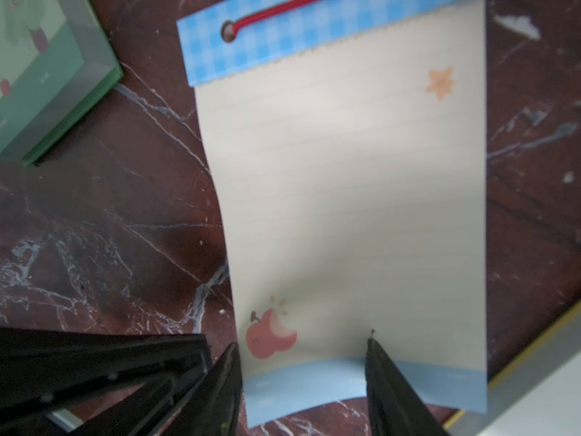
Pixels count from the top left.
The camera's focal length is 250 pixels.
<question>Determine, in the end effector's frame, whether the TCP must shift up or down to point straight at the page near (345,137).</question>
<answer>Move up.</answer>
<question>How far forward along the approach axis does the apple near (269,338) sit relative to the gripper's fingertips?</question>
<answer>The apple near (269,338) is 0.7 cm ahead.</answer>
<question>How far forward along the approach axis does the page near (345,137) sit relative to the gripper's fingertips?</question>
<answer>The page near (345,137) is 2.1 cm ahead.</answer>
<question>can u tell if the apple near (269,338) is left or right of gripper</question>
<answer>Easy: left.</answer>
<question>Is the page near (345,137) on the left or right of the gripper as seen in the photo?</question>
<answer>From what I can see, right.</answer>
